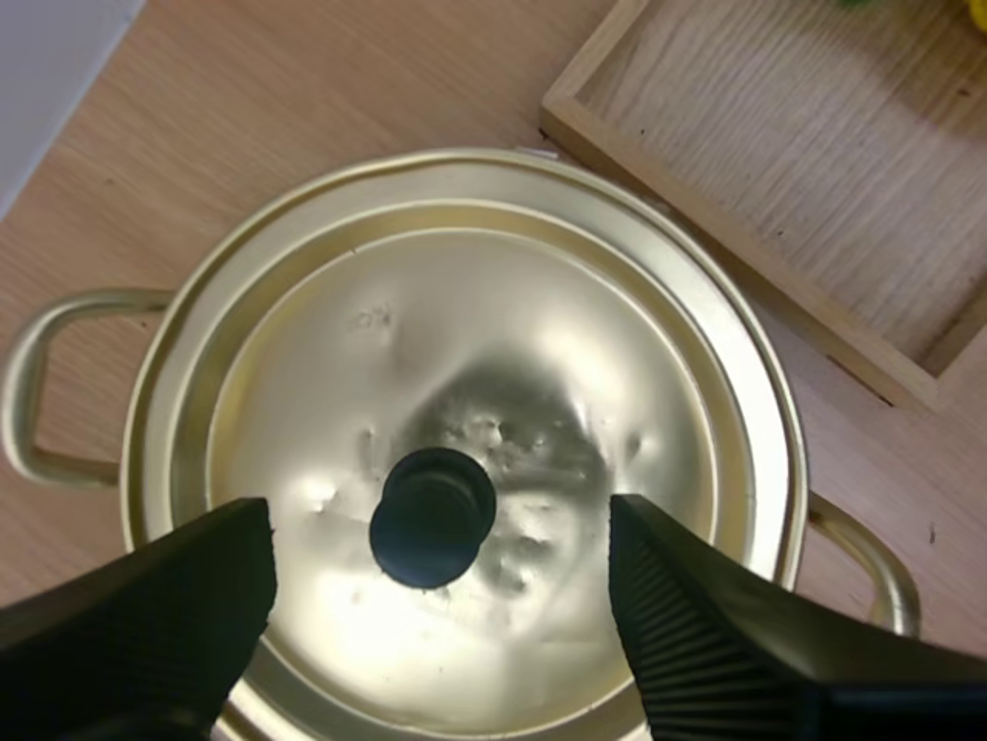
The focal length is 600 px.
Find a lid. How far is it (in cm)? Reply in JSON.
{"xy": [491, 307], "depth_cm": 14.7}
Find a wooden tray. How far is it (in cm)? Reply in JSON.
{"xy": [810, 131], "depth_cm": 19.8}
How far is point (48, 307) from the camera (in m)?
0.138
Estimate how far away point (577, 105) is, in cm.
18.8
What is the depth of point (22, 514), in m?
0.234
